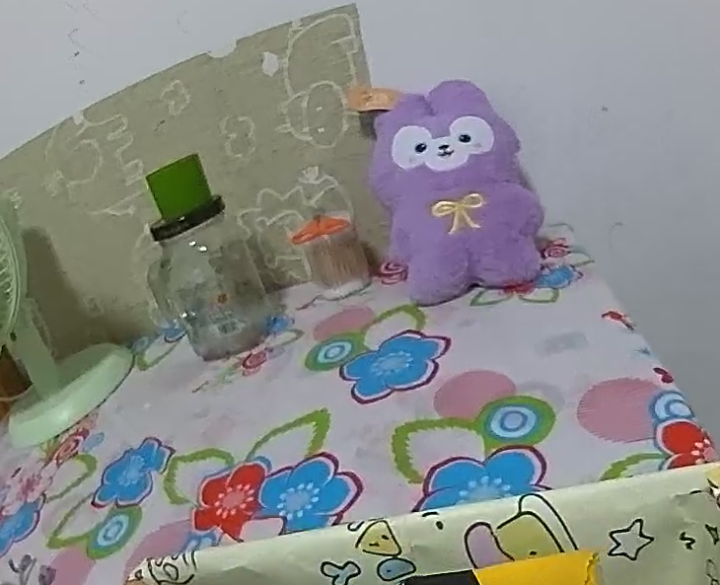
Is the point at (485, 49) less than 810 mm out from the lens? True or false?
true
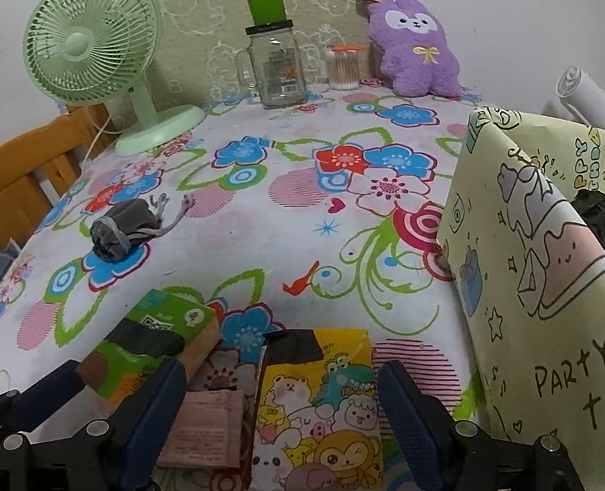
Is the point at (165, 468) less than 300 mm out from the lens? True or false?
true
